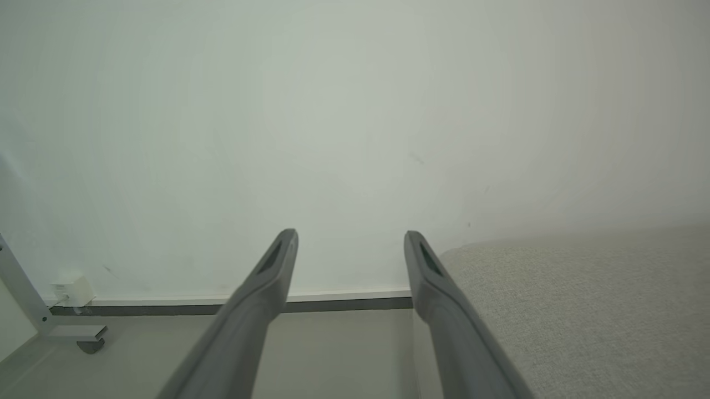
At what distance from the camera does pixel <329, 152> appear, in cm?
61.3

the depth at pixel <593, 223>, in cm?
65.2

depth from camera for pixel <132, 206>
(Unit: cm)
69.6

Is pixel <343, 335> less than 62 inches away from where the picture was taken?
Yes

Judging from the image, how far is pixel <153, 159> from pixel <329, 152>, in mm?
430

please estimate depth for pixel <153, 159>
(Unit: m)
0.642

